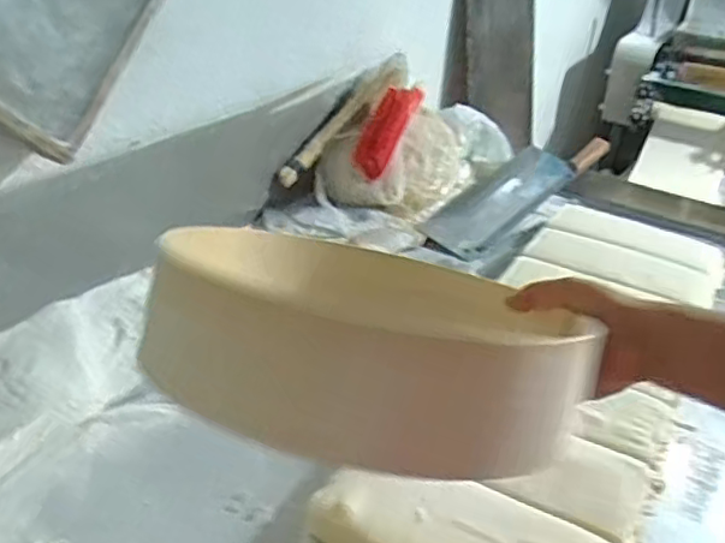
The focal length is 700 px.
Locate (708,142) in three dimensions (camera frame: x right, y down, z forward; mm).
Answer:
(976, -364, 1912)

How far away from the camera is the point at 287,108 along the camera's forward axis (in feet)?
3.50

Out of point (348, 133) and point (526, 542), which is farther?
point (348, 133)

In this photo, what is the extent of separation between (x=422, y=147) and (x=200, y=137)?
37.7 cm

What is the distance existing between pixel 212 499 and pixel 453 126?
0.80 m

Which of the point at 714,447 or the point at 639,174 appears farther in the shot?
the point at 639,174

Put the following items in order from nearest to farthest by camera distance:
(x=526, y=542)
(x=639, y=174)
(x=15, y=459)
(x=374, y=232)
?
(x=526, y=542), (x=15, y=459), (x=374, y=232), (x=639, y=174)

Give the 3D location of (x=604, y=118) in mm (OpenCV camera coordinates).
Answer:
(711, -451, 2008)

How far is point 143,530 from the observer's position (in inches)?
25.14

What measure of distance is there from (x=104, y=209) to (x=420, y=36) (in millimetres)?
689

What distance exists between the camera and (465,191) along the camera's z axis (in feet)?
3.86

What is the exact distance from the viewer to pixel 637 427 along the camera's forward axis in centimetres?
70.3

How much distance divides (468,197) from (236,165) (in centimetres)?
38.8

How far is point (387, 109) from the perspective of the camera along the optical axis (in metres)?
1.17

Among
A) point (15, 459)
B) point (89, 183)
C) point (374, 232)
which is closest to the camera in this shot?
point (15, 459)

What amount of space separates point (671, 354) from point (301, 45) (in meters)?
0.86

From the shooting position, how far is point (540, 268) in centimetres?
94.7

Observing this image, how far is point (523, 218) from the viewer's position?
114.3 centimetres

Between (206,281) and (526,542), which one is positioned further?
(526,542)

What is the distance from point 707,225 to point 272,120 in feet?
2.36

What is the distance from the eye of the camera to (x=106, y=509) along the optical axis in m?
0.65

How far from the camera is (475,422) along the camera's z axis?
1.176 ft

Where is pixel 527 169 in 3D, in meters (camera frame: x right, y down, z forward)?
(0.284, -0.175, 1.183)
